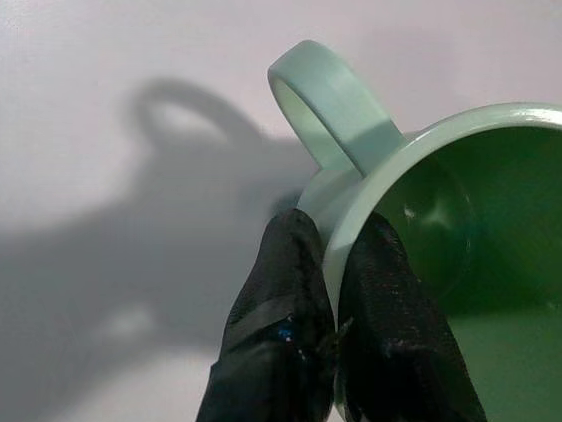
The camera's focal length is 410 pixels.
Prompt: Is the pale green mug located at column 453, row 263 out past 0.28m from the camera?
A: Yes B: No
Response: B

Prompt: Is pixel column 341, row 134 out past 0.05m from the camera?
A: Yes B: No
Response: A

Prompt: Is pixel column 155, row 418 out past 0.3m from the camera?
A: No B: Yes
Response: A

